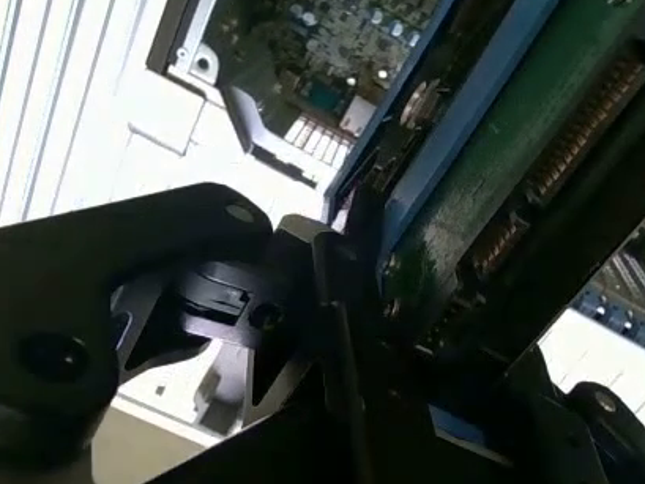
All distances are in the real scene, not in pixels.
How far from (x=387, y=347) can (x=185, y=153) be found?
23.7cm

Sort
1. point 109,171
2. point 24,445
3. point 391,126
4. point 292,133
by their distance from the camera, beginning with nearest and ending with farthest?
point 24,445, point 391,126, point 292,133, point 109,171

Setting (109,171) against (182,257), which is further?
(109,171)

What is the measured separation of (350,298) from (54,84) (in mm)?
454

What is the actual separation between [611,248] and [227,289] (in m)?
0.063

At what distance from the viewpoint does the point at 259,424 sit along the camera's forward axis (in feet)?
0.272

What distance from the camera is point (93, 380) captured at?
72mm

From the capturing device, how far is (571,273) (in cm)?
9.8

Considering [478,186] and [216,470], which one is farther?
[478,186]

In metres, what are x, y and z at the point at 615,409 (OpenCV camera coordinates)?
(0.055, 0.031, 0.110)

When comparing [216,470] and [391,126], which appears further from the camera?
[391,126]

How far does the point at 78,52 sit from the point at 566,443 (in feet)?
1.548

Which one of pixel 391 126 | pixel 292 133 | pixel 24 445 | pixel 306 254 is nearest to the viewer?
pixel 24 445

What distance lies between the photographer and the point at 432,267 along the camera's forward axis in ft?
0.369

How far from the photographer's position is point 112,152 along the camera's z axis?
0.507 meters

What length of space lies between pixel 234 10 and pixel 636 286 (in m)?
0.299

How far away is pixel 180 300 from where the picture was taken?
10.7 cm

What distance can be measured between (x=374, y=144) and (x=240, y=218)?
0.069 meters

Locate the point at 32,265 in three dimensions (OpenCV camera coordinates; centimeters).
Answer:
(-3.7, 0.3, 8.3)

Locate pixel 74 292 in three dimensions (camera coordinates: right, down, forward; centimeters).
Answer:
(-3.1, 0.6, 8.2)

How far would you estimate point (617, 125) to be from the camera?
8.8 centimetres

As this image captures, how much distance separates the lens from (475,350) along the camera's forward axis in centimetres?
10.6

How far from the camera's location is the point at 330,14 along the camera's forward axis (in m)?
0.413
